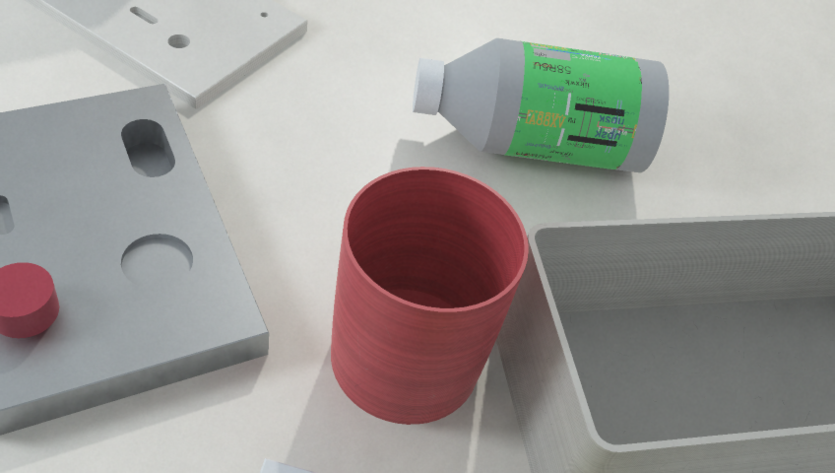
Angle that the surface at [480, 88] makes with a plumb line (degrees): 37
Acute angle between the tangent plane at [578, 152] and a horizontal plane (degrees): 81
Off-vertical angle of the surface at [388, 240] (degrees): 1
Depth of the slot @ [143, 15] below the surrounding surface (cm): 0.5
